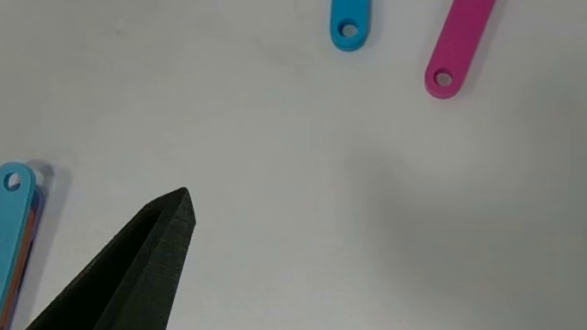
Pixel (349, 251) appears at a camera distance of 10 in.
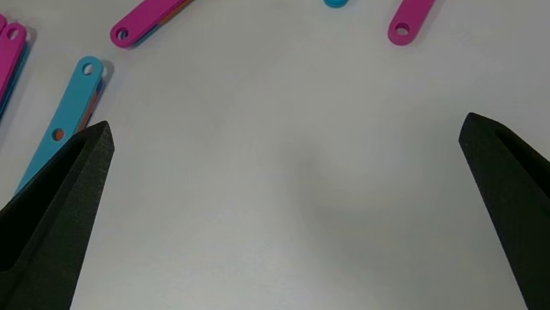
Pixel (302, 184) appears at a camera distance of 11 in.
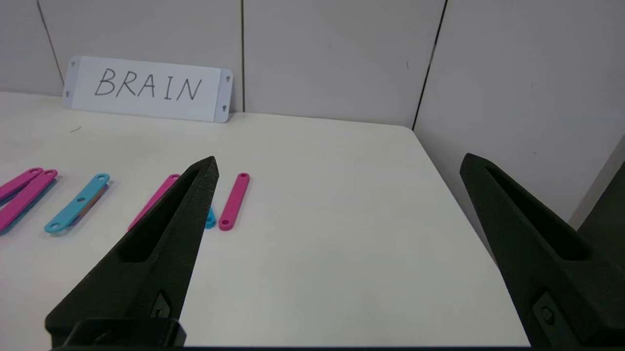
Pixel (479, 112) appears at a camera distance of 22 in.
